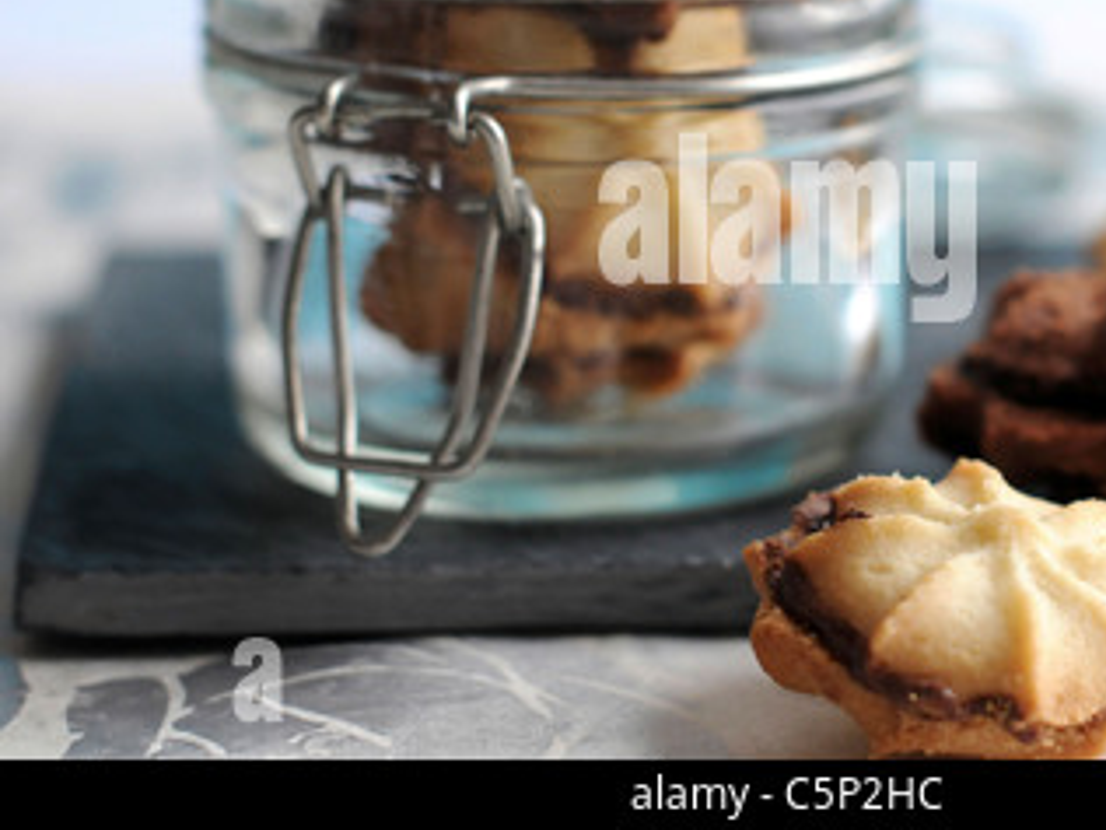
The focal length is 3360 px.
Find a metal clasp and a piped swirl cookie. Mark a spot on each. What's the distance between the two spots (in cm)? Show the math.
Metal clasp: pixel (481, 299), depth ≈ 41.4 cm
Piped swirl cookie: pixel (967, 618), depth ≈ 38.1 cm
Gap across the image ≈ 6.8 cm
Depth gap = 41.4 − 38.1 = 3.3 cm
Total distance = √(gap across the image² + depth gap²) = √(6.8² + 3.3²) = 7.6 cm
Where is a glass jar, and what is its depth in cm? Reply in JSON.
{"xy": [558, 229], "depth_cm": 43.0}
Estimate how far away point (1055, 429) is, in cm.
43.5
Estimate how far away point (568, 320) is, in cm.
43.4
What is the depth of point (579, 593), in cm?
42.6
